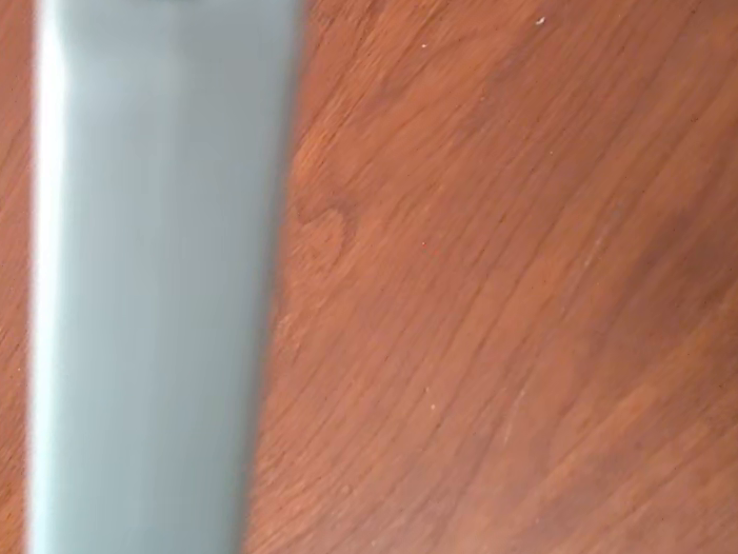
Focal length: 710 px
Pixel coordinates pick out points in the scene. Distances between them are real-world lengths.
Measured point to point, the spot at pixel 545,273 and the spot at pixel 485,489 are 49 mm apart.
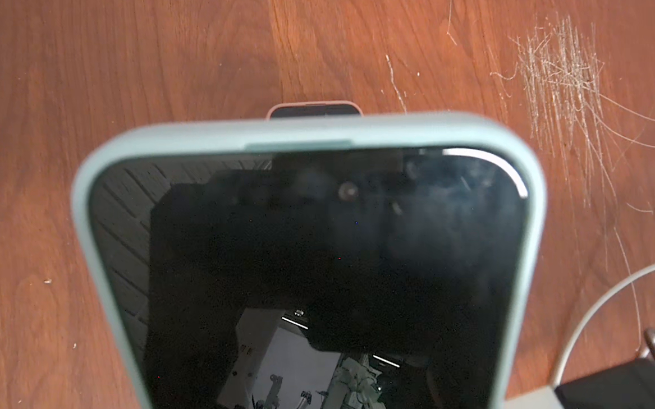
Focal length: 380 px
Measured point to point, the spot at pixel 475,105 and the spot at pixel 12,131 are 333 mm apart.
